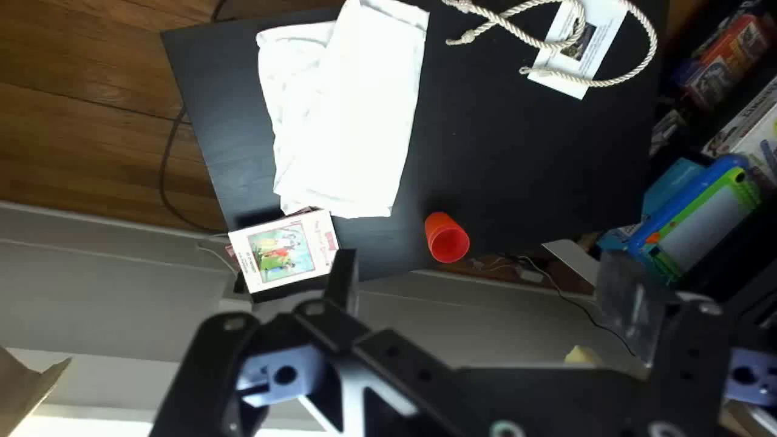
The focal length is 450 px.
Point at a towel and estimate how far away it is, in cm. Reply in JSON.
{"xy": [338, 65], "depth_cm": 76.4}
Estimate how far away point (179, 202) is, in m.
1.34
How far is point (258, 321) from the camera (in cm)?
11.1
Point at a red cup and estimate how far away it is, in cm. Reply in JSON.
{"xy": [446, 235], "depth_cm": 93.1}
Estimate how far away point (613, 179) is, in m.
0.97
